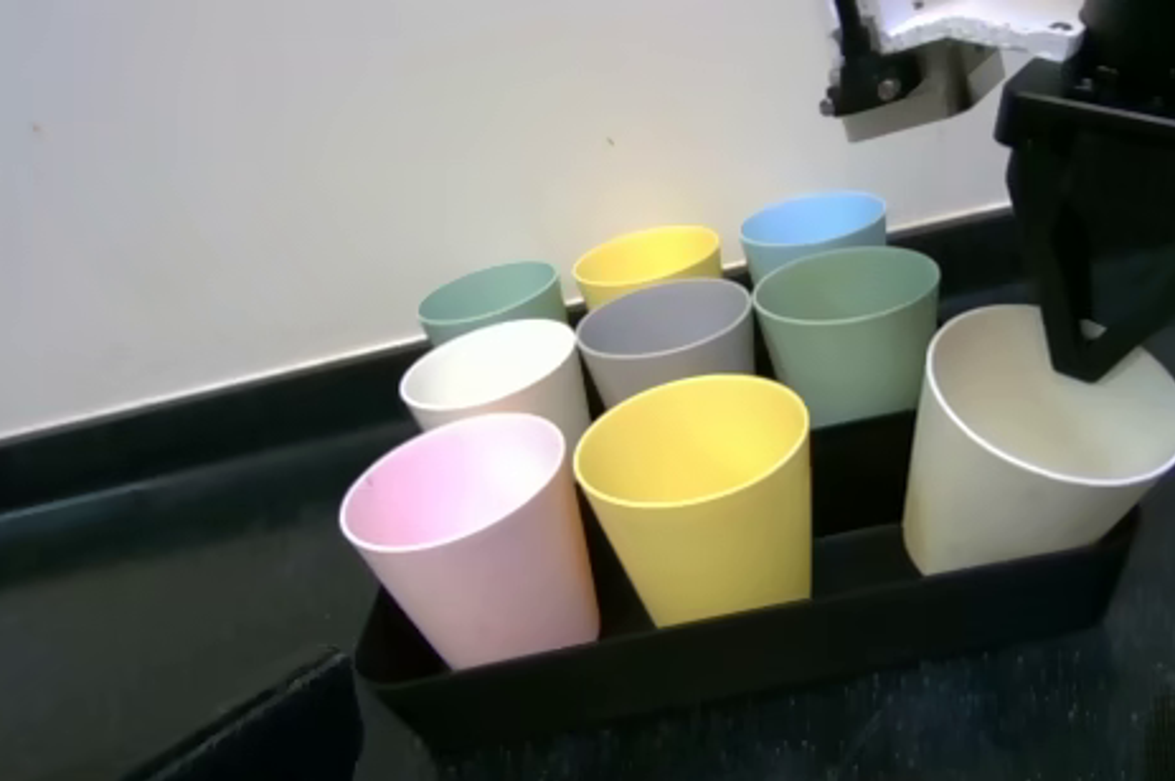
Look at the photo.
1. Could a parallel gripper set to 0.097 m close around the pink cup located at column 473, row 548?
yes
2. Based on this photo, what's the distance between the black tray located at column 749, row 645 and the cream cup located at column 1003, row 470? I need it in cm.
9.7 cm
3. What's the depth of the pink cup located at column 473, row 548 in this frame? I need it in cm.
24.8 cm
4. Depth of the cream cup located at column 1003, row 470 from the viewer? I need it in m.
0.241 m
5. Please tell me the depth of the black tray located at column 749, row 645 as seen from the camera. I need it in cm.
26.9 cm
